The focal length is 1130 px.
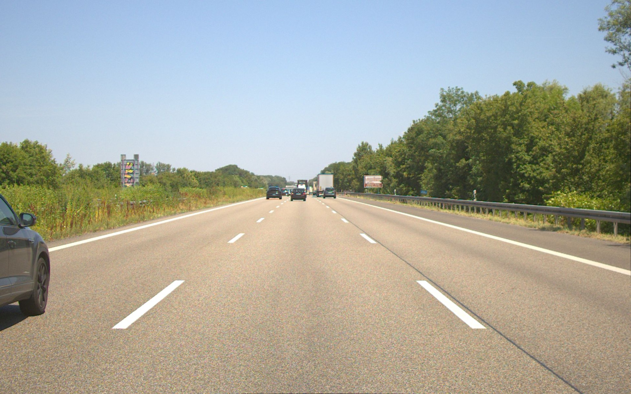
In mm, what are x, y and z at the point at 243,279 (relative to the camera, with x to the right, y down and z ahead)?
(-1139, 1406, 18307)

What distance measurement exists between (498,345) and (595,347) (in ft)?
3.02

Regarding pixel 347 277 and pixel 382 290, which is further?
pixel 347 277

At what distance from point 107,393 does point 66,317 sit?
496 cm

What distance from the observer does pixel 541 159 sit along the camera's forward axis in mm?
66166

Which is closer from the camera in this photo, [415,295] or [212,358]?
[212,358]

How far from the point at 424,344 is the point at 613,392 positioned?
9.30 feet

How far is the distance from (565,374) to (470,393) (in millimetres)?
1298

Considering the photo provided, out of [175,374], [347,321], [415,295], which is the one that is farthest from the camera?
[415,295]

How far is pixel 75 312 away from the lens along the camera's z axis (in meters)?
13.6

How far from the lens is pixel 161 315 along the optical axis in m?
13.4

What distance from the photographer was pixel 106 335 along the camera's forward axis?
1150cm

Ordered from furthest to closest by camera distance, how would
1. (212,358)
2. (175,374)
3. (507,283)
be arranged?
(507,283) > (212,358) > (175,374)

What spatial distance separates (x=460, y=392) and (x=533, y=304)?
660cm

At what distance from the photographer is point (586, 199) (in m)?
46.4

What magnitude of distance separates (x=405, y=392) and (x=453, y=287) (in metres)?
8.95

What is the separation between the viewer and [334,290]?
16465 millimetres

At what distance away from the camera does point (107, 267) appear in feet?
68.3

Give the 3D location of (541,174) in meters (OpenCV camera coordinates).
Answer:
(13.20, -1.07, 65.27)

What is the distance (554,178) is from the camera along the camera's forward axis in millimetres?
63617

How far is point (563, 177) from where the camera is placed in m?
56.2

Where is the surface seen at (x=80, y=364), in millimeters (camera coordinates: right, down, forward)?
(-1981, 1447, 9574)

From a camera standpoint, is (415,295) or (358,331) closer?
(358,331)
